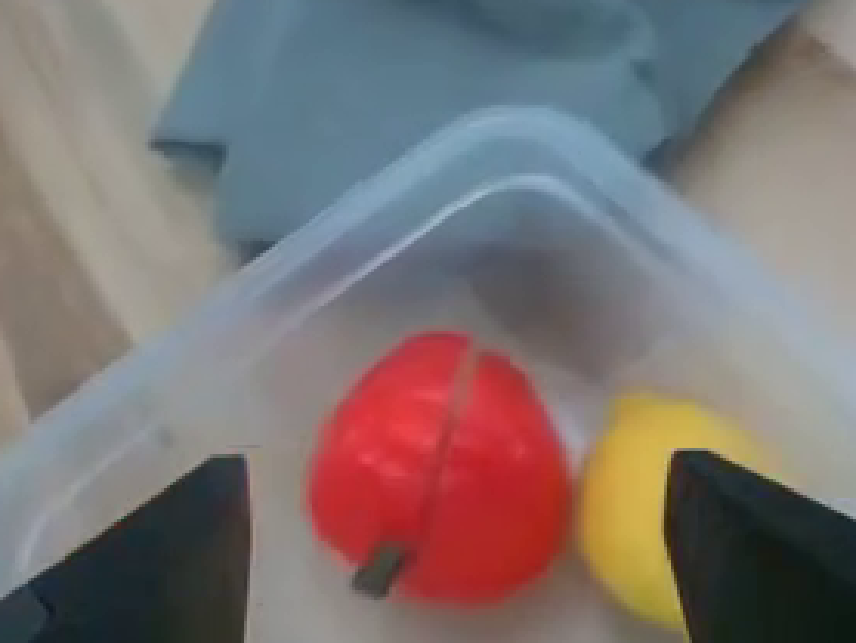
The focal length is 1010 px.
What would you say the width of the red fruit is?
1. 28 mm
2. 55 mm
2. 55 mm
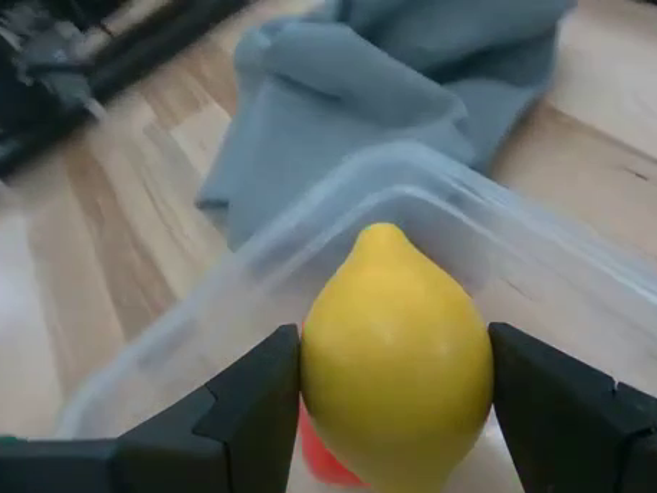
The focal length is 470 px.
What would you say the width of the fruit seen at [394, 349] is?
1. 9 mm
2. 20 mm
3. 4 mm
4. 44 mm
4. 44 mm
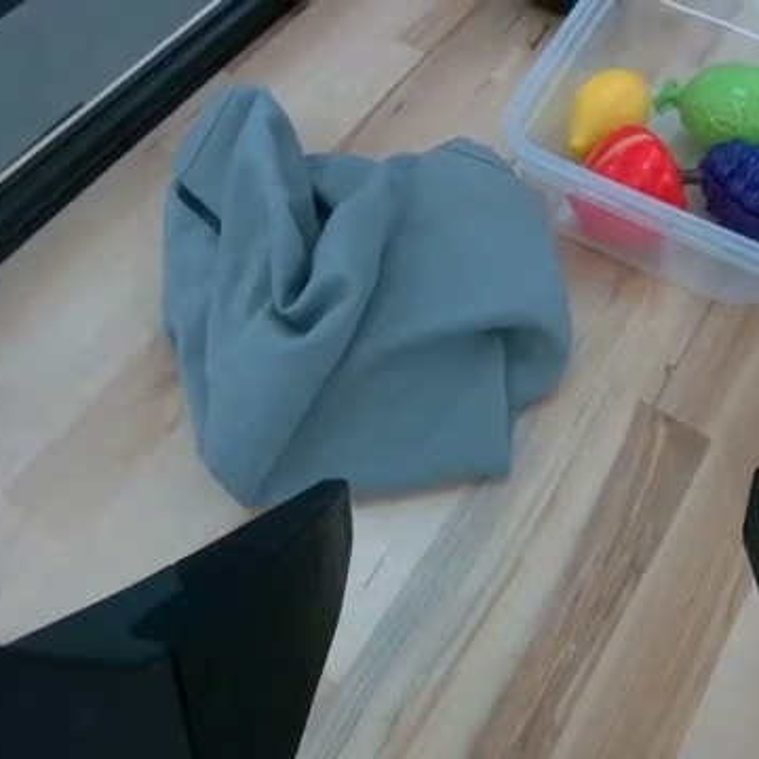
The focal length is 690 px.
What would you say the width of the grey cloth is?
1. 185 mm
2. 86 mm
3. 40 mm
4. 18 mm
1. 185 mm
